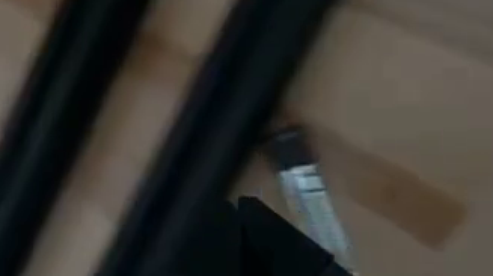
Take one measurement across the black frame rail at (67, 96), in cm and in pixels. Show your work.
True span ≈ 2.5 cm
Endpoints: (27, 77), (98, 111)
Span in the image = √((98 - 27)² + (111 - 77)²) = 79 px
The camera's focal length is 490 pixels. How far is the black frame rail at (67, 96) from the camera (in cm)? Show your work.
Depth = focal length · true span / span in the image = 490 · 2.5 / 79 = 15.5 cm
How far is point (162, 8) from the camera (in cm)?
16.0
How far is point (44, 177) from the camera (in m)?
0.163
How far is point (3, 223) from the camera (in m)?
0.162
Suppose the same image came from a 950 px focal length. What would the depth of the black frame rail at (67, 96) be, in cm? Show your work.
Depth = focal length · true span / span in the image = 950 · 2.5 / 79 = 30.1 cm
